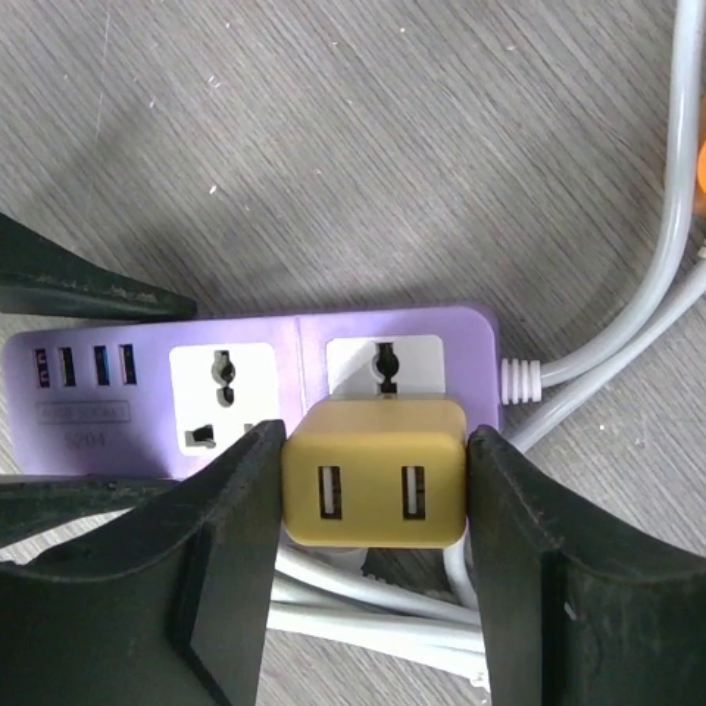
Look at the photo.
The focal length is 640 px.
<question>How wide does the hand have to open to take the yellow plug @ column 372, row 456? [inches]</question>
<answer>1.5</answer>
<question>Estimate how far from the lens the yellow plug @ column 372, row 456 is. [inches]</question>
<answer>5.1</answer>
